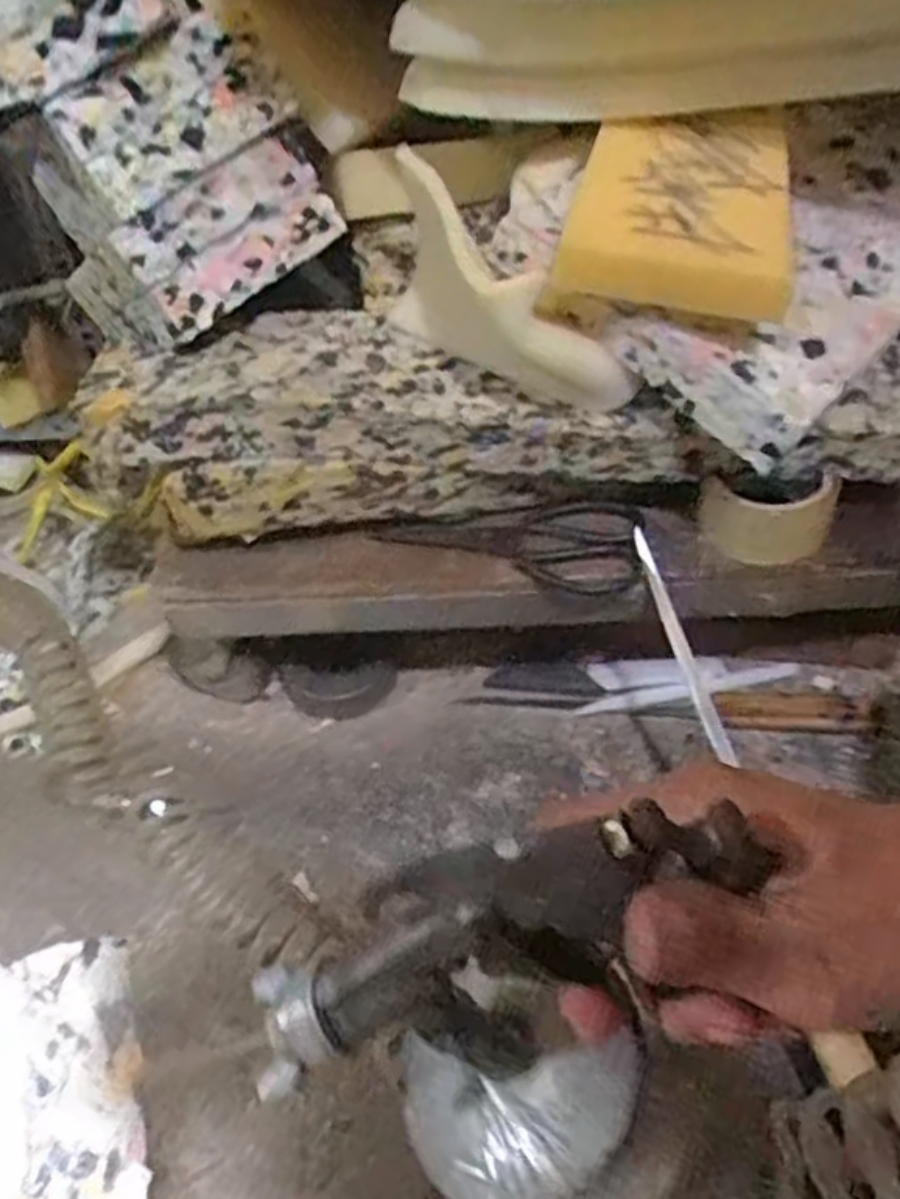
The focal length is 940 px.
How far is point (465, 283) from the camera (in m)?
0.64
